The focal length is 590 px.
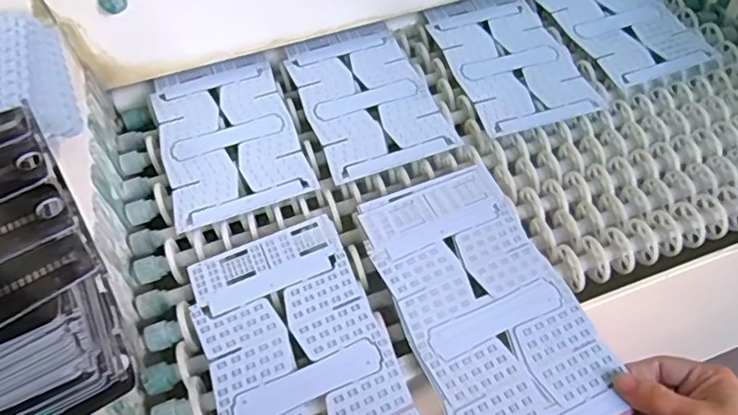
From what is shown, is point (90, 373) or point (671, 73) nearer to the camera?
point (90, 373)

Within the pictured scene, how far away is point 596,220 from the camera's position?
1.678 ft

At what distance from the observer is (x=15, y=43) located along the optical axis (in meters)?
0.528

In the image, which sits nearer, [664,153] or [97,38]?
[664,153]

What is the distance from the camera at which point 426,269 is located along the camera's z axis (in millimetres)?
480

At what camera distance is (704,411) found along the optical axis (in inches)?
14.35

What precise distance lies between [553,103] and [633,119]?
83 mm

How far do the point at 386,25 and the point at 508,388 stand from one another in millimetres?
467

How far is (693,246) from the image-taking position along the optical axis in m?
0.509

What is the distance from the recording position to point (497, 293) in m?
0.460

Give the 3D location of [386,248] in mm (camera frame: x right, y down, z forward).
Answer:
(16, 34, 497)

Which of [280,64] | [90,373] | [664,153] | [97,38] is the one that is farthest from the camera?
[280,64]

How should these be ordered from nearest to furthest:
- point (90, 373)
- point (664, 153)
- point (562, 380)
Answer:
point (90, 373) < point (562, 380) < point (664, 153)

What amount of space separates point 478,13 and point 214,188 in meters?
0.378

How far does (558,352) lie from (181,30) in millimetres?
499

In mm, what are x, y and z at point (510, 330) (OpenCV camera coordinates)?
(108, 94, 439)

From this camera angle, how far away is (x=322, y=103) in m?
0.630

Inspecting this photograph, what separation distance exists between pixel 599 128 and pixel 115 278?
1.561ft

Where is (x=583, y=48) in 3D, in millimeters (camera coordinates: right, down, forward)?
(245, -181, 656)

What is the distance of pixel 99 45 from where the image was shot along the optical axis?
24.48 inches

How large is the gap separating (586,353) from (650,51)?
391 millimetres

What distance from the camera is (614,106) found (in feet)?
1.984
